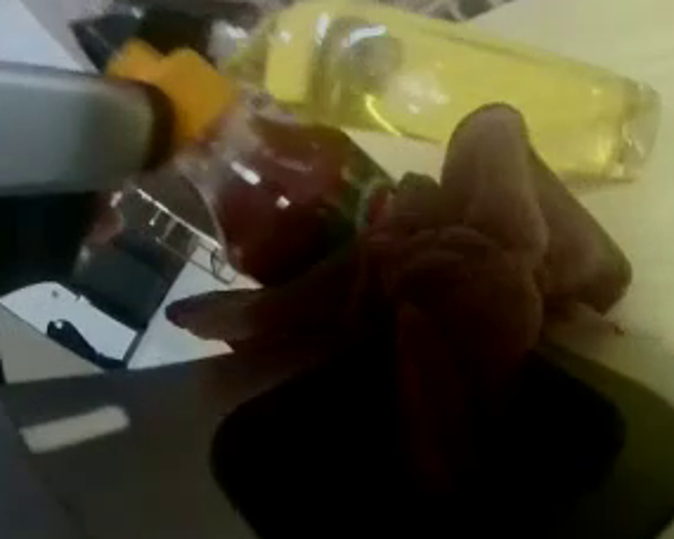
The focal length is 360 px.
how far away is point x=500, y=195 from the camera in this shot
~95 millimetres

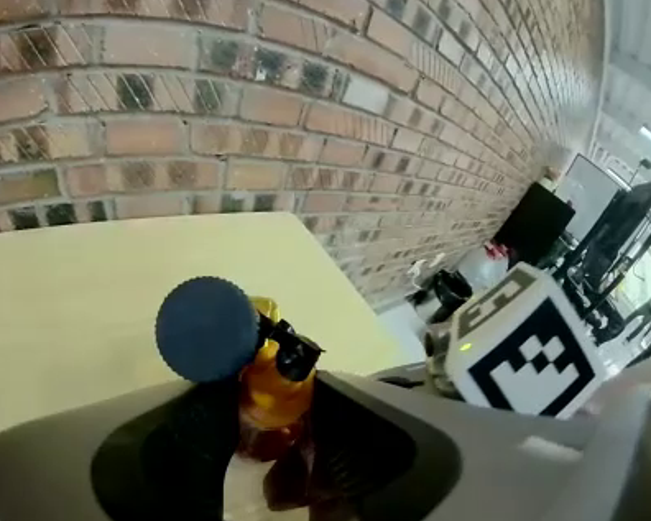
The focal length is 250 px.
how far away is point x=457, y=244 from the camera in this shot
~1467 millimetres

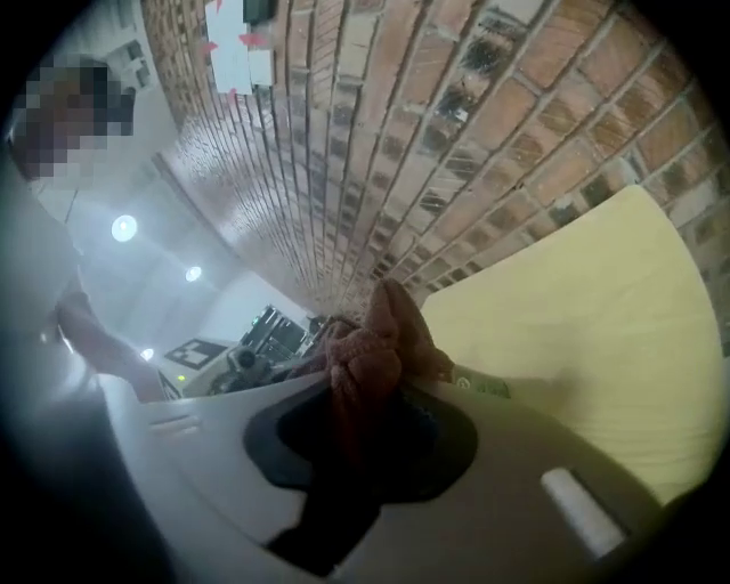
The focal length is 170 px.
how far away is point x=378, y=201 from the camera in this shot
~398 millimetres

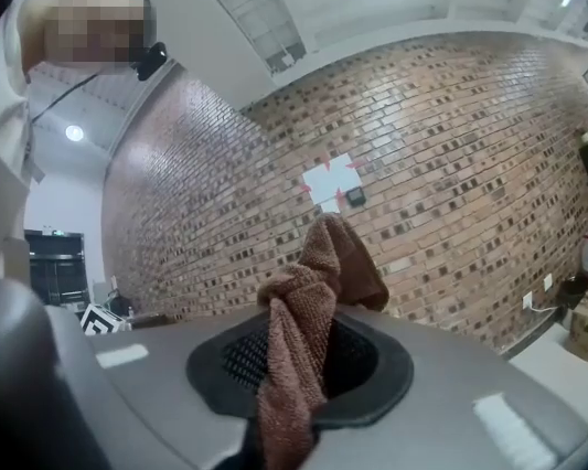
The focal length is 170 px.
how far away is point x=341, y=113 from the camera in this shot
~872 millimetres

